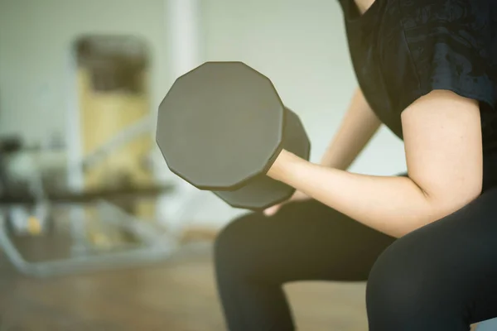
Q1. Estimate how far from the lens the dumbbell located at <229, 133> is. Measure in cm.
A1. 97.1 cm

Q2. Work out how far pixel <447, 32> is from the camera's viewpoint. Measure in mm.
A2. 982 mm

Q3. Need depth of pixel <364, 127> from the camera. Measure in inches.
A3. 52.0 in

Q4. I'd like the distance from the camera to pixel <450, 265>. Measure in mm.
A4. 974 mm

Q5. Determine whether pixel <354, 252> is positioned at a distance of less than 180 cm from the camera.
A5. yes

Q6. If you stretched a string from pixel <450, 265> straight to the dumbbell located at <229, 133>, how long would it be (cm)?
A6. 30.1 cm

